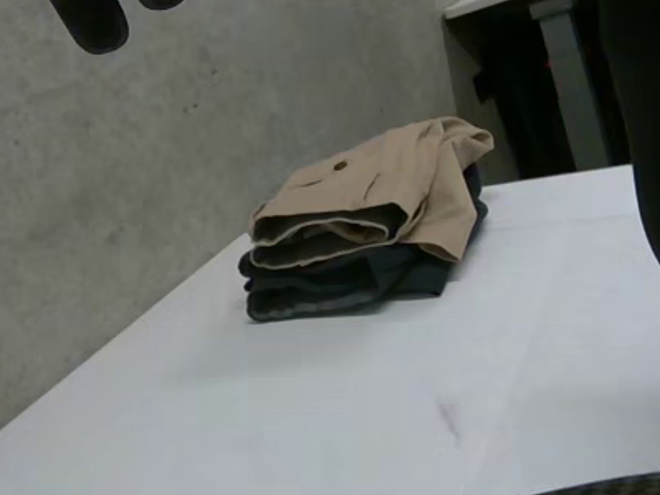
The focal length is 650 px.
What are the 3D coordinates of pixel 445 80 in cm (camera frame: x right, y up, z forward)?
(31.2, 45.1, 171.1)

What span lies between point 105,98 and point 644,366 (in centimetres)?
70.7

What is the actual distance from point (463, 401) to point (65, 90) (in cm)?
61.8

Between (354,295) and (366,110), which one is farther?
(366,110)

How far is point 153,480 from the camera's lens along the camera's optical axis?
0.51 meters

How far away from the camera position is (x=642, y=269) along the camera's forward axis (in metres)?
0.52

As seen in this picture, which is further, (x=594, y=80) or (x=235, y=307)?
(x=594, y=80)

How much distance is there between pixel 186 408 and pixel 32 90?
1.411 ft

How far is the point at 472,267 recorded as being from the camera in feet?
2.05

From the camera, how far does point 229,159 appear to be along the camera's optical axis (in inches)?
40.05

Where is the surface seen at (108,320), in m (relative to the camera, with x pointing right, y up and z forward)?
(-0.275, -0.089, 0.827)

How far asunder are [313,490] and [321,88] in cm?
92.9

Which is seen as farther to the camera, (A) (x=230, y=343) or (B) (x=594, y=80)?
(B) (x=594, y=80)

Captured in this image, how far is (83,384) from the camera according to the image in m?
0.73

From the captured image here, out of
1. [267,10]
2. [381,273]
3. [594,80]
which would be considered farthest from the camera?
[594,80]

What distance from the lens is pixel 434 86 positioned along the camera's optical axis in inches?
64.92

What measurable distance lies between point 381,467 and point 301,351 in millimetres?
191

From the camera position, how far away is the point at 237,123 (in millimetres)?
1041

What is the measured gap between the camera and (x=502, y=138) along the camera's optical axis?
79.47 inches

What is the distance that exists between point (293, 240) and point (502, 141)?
1.52 m

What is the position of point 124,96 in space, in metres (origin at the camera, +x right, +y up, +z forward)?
(-0.274, 0.202, 0.866)

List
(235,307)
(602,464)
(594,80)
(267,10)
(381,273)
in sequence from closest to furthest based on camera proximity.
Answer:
(602,464) → (381,273) → (235,307) → (267,10) → (594,80)

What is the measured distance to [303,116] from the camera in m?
1.18
